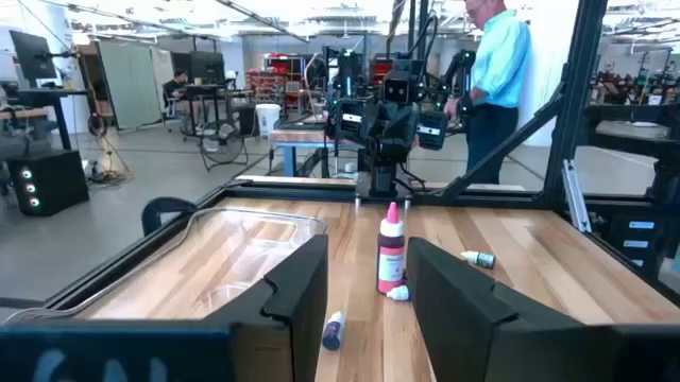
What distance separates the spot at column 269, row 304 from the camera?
It's roughly 0.06 meters from the lens.
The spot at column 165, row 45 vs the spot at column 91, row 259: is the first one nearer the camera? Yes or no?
no
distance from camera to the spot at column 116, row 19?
About 4.53 meters from the camera.
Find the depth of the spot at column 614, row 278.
Roughly 0.48 meters from the viewpoint.
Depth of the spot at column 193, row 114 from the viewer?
About 4.87 meters from the camera.
